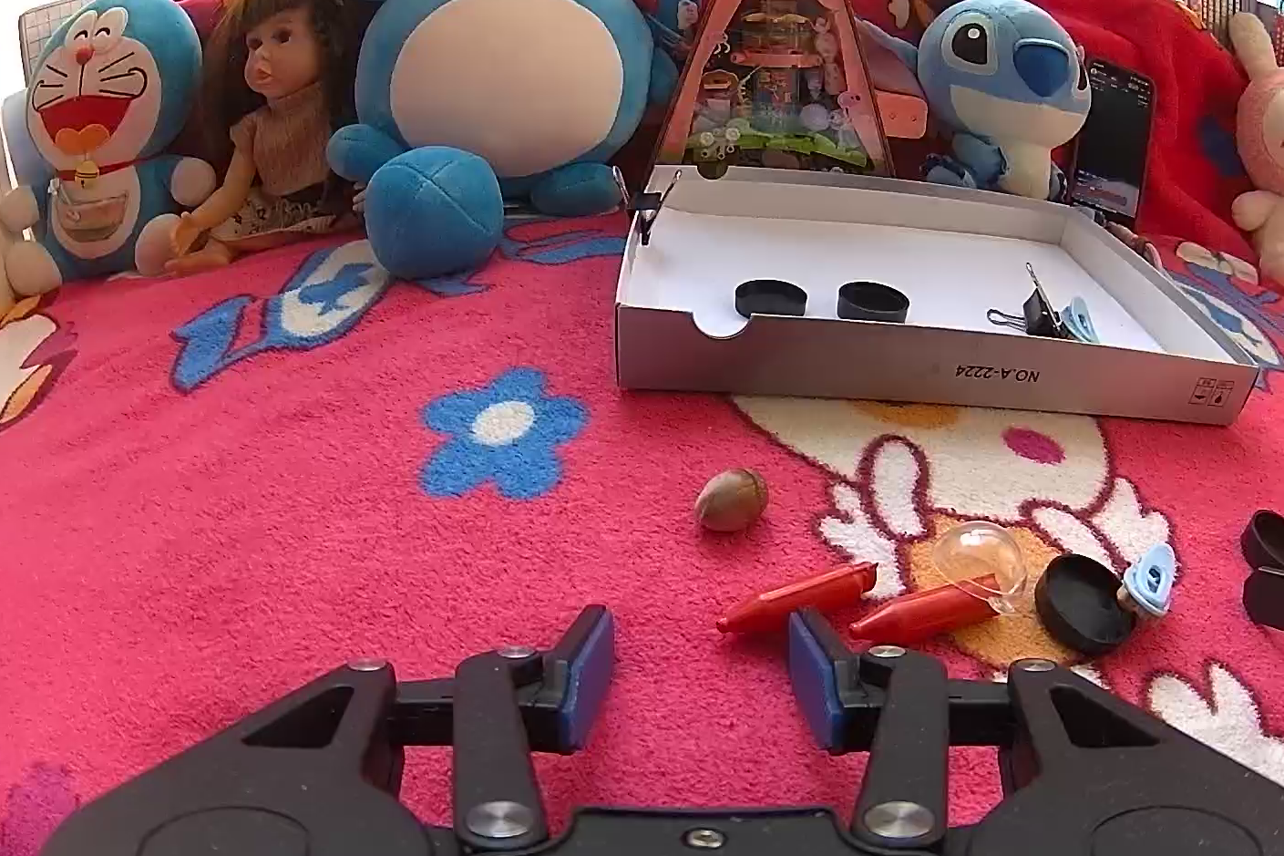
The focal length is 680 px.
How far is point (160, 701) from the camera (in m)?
0.135
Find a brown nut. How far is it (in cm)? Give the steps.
Position in the image: (732, 500)
Endpoints: (695, 500), (767, 500)
Span in the image = 767 − 695 = 72 px
True span ≈ 2.1 cm
Depth = focal length × true span ÷ span in the image = 680 × 2.1 ÷ 72 = 19.8 cm
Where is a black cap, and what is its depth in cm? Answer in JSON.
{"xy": [1084, 604], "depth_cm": 17.6}
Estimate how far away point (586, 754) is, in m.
0.144
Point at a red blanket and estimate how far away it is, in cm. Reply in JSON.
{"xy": [253, 541], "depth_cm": 18.6}
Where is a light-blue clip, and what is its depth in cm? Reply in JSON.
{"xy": [1153, 577], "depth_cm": 18.1}
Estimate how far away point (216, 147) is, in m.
0.387
